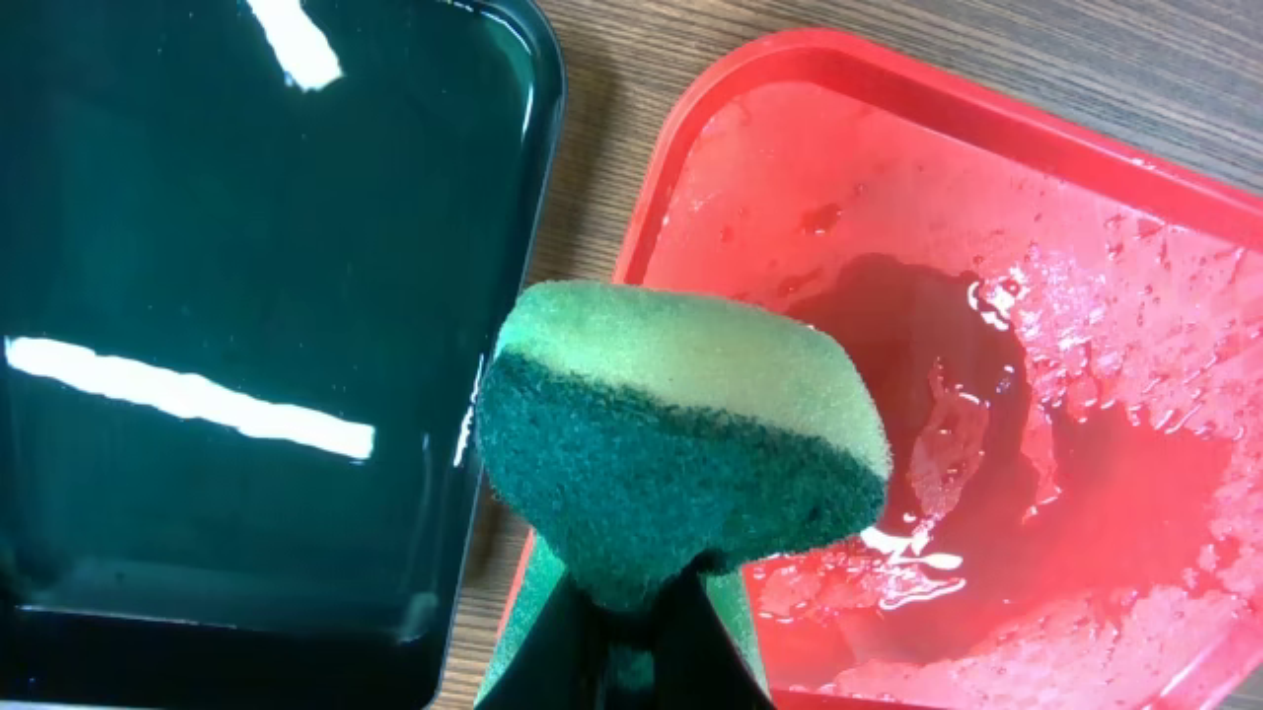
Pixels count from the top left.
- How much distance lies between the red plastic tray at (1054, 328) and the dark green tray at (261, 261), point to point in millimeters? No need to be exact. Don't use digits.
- two hundred ninety-five millimetres
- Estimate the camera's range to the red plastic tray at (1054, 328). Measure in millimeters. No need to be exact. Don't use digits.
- two hundred fifty-five millimetres
